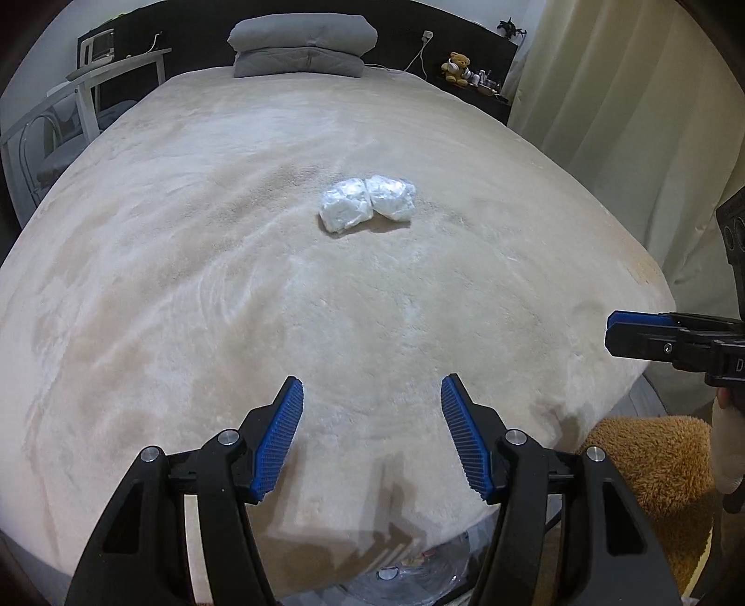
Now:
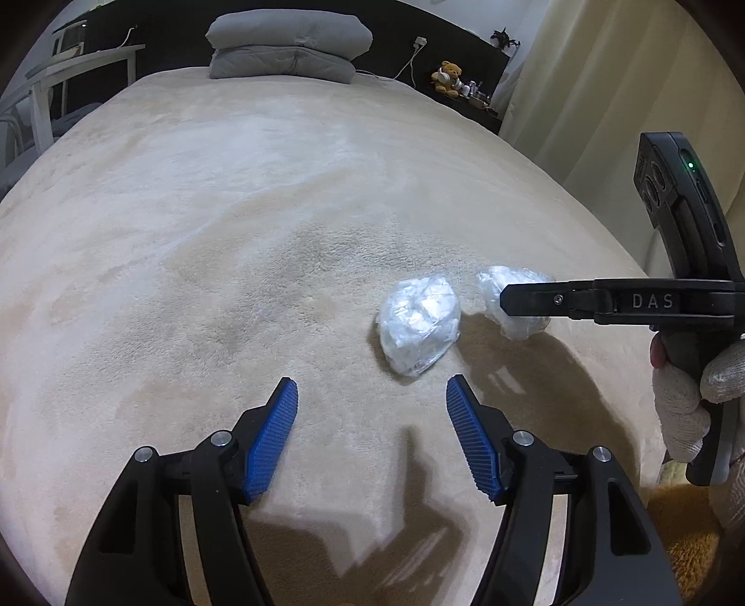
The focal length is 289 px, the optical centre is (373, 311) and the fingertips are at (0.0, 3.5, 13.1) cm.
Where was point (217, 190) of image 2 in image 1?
[240, 153]
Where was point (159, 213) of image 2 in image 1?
[203, 164]
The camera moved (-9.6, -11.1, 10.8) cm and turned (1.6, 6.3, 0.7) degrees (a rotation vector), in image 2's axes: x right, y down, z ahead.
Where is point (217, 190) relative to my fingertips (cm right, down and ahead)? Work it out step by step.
Match in image 1: (240, 153)
Lens distortion: too large to triangulate
Depth by eye ~ 21.8 cm
Right of the camera ~ -14.3 cm
Down from the camera ~ -11.0 cm
From the fingertips = (right, down, depth) - fingertips = (-14.3, -11.0, 21.8) - (0.0, 3.5, 13.1) = (-14.3, -14.5, 8.7) cm
Is that point where the fingertips would close? no
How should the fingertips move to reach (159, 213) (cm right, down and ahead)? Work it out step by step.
Match in image 1: (203, 164)
Lens distortion: too large to triangulate
Depth by eye ~ 18.3 cm
Right of the camera ~ -18.1 cm
Down from the camera ~ -8.3 cm
From the fingertips = (right, down, depth) - fingertips = (-18.1, -8.3, 18.3) - (0.0, 3.5, 13.1) = (-18.1, -11.8, 5.2) cm
Is that point where the fingertips would close? no
